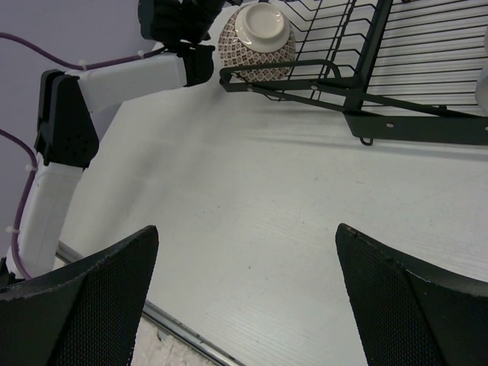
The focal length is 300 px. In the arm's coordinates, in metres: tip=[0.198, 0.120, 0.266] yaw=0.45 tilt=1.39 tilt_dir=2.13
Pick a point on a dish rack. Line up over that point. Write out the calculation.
Dish rack: pixel (381, 84)
Spot straight below the gripper: (360, 294)
Error right in the picture ~ 0.080 m
Error up in the picture ~ 0.294 m
Picture right, in the arm's axes = (cos(yaw), sin(yaw)) = (cos(0.45), sin(0.45)) = (0.900, 0.435)
Picture up, in the arm's axes = (-sin(yaw), cos(yaw)) = (-0.435, 0.900)
Move = error right * picture right + error up * picture up = 0.080 * (0.900, 0.435) + 0.294 * (-0.435, 0.900) = (-0.056, 0.299) m
New position = tip + move = (0.198, 0.120) + (-0.056, 0.299) = (0.142, 0.419) m
Length of the move = sqrt((-0.056)**2 + 0.299**2) = 0.304 m
Lined up to begin with (within 0.02 m)? 0.304 >= 0.02, so no
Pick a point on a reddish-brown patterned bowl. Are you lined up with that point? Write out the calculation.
Reddish-brown patterned bowl: pixel (255, 34)
Spot straight below the gripper: (360, 294)
Error right in the picture ~ -0.046 m
Error up in the picture ~ 0.296 m
Picture right, in the arm's axes = (cos(yaw), sin(yaw)) = (cos(0.45), sin(0.45)) = (0.900, 0.435)
Picture up, in the arm's axes = (-sin(yaw), cos(yaw)) = (-0.435, 0.900)
Move = error right * picture right + error up * picture up = -0.046 * (0.900, 0.435) + 0.296 * (-0.435, 0.900) = (-0.170, 0.246) m
New position = tip + move = (0.198, 0.120) + (-0.170, 0.246) = (0.028, 0.366) m
Length of the move = sqrt((-0.170)**2 + 0.246**2) = 0.299 m
Lined up (within 0.02 m)? 0.299 >= 0.02, so no
